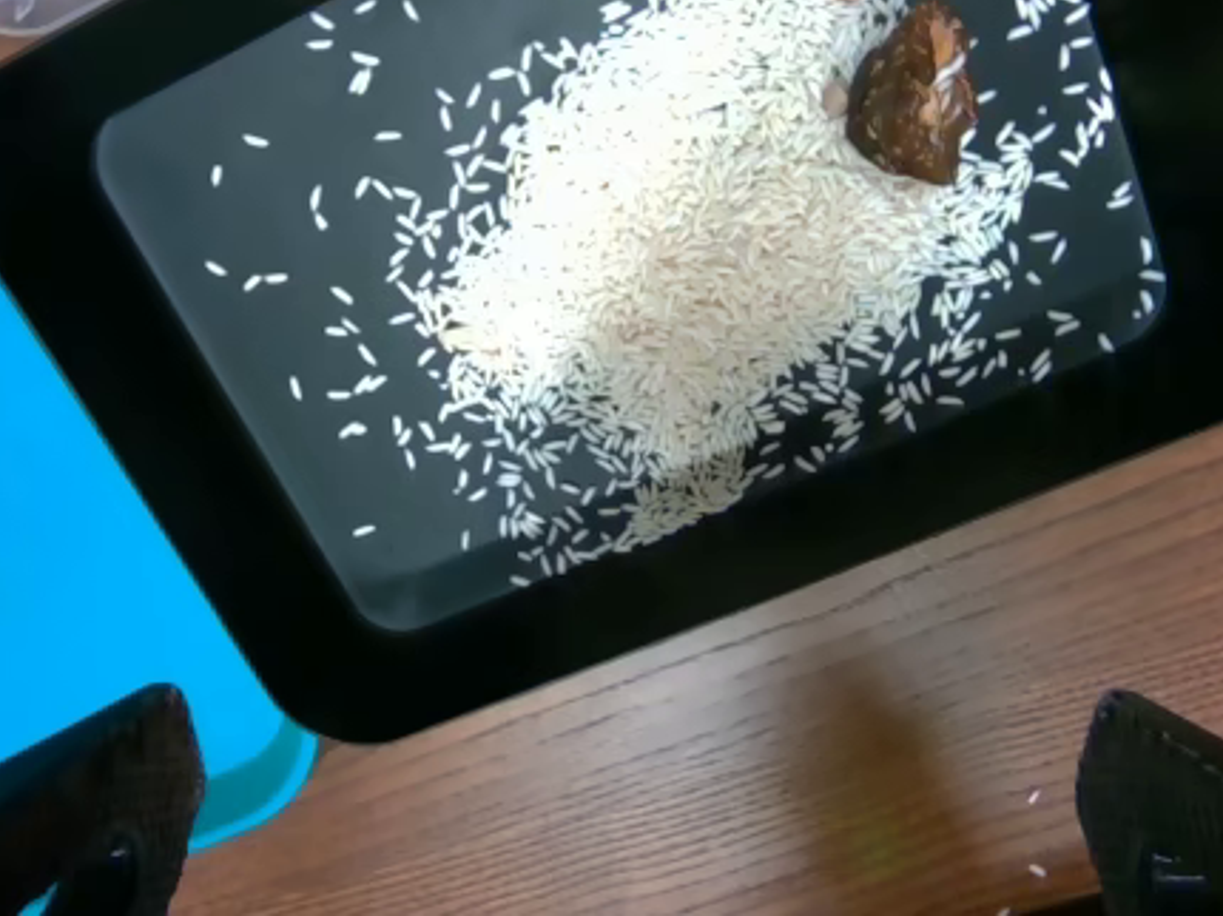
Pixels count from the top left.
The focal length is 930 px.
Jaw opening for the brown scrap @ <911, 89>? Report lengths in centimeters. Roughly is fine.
3 cm

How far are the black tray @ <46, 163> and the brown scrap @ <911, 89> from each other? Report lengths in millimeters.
207 mm

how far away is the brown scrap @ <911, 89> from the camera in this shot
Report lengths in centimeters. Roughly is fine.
20 cm

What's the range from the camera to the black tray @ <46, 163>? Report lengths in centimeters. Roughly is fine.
23 cm

